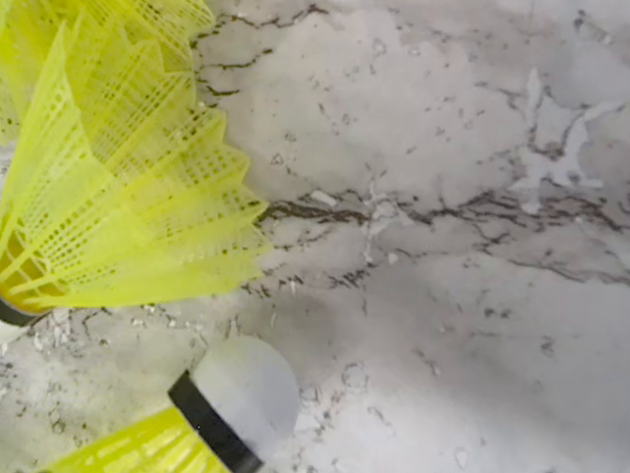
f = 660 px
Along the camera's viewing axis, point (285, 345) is 17 centimeters out.
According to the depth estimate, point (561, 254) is 16 centimeters from the camera.
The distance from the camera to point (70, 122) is 12 centimeters.
